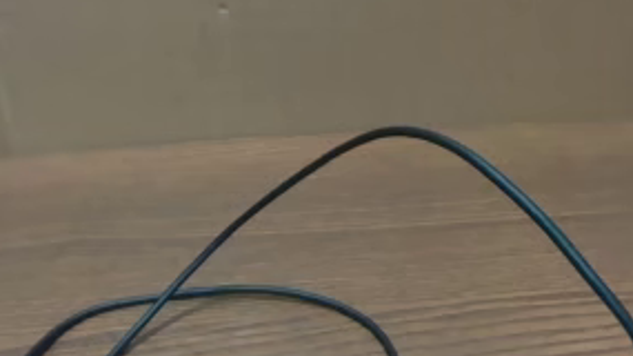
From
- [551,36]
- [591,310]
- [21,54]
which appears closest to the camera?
[591,310]

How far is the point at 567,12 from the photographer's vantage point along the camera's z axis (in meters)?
0.632

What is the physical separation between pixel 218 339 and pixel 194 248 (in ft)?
0.325

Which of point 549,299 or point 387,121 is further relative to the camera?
point 387,121

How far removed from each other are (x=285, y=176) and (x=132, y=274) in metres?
0.162

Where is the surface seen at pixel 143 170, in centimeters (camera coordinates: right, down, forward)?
(-14.2, -0.7, 58.8)

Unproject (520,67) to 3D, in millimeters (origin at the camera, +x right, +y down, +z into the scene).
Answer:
(182, -99, 649)

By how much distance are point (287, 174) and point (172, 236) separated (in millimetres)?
119

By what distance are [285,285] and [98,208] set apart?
0.571 ft

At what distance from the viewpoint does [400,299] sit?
1.406ft

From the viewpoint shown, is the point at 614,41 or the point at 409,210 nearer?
the point at 409,210

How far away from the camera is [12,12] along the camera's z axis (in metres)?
0.572

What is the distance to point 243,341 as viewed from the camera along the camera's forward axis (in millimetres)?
396

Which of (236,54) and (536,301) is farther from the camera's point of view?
(236,54)

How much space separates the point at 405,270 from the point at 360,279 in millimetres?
29

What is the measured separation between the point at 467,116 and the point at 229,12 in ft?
0.770

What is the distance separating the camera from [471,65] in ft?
2.105

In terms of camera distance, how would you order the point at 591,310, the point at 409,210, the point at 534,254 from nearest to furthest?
1. the point at 591,310
2. the point at 534,254
3. the point at 409,210

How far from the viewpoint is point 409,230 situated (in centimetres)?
49.9

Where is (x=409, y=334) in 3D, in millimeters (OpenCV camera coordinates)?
(51, 86, 399)

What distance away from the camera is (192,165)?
59.5 cm

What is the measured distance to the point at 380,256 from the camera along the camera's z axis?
468 millimetres

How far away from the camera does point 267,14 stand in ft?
1.966
